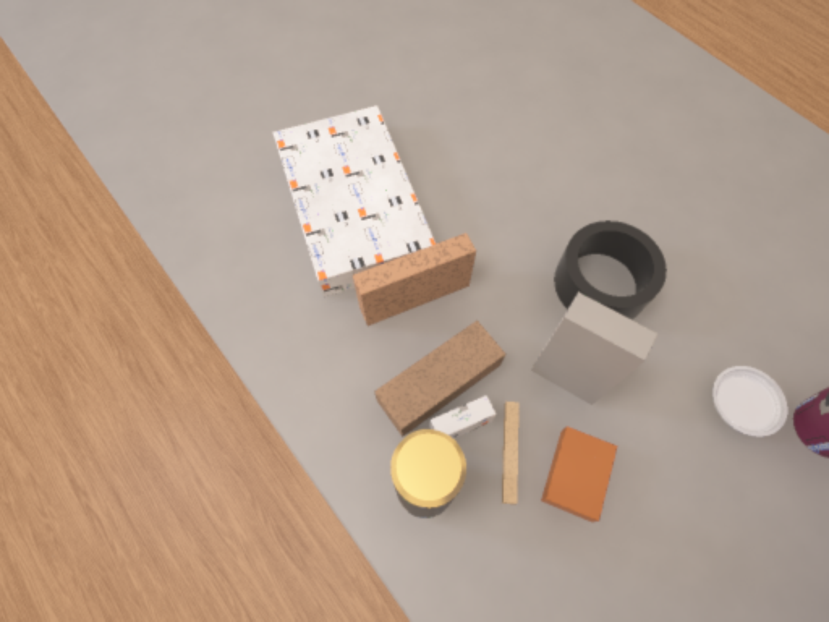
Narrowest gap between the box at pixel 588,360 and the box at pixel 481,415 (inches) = 2.4
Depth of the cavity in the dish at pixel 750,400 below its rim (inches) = 0.4
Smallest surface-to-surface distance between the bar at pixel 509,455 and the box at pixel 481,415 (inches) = 0.5
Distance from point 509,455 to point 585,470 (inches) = 2.7
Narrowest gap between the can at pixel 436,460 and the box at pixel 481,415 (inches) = 0.5
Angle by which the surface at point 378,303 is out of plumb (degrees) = 0
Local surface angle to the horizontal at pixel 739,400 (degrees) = 0
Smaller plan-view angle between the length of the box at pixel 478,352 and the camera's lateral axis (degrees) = 36
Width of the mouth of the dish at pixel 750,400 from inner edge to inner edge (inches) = 2.5
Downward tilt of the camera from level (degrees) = 65
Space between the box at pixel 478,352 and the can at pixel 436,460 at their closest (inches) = 1.0
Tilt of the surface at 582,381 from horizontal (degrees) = 90
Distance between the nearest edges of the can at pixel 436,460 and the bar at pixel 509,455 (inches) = 1.7
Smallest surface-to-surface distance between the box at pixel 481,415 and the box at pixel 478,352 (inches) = 0.3
